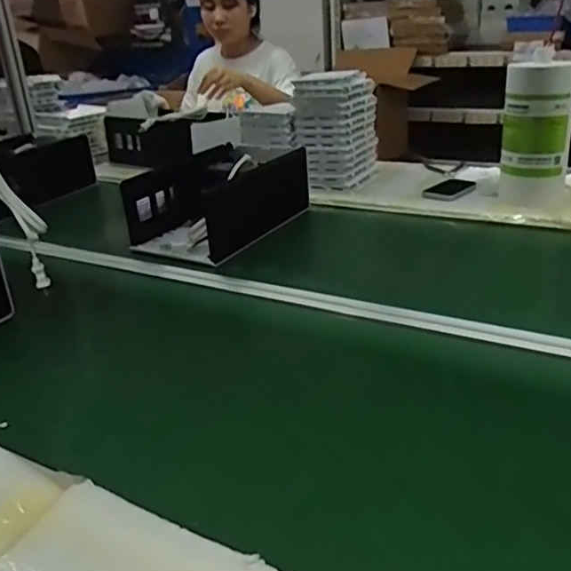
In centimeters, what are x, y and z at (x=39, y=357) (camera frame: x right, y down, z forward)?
(-38.8, 11.3, 95.4)

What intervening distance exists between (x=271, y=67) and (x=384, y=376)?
1296 millimetres

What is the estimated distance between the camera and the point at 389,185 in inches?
54.08

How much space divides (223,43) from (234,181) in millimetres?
877

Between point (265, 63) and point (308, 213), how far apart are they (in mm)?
806

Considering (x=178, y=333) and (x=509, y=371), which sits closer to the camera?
(x=509, y=371)

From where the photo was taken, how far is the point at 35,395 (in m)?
0.970

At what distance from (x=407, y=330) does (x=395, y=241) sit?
54.5 cm

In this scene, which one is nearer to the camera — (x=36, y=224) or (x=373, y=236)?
(x=36, y=224)

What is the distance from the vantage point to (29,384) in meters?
0.958

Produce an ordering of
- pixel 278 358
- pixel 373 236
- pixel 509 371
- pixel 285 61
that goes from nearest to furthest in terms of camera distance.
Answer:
pixel 509 371, pixel 278 358, pixel 373 236, pixel 285 61

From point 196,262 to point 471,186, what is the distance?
619 millimetres

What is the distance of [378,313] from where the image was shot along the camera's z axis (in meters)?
0.882

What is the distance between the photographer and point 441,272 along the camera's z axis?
1.399 metres

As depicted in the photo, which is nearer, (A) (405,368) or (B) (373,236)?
(A) (405,368)

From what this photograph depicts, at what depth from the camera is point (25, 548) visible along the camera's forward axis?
19.94 inches

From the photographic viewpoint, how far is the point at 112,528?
0.515 m

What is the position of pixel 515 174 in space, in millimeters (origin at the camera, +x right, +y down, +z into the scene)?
(459, -221, 1176)

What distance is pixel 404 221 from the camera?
1.330 metres

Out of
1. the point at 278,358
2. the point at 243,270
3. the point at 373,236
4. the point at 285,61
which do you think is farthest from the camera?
the point at 285,61

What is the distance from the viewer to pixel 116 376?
1020 mm

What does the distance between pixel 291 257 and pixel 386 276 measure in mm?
265

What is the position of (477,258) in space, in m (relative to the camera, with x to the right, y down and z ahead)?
(0.440, -0.061, 1.360)
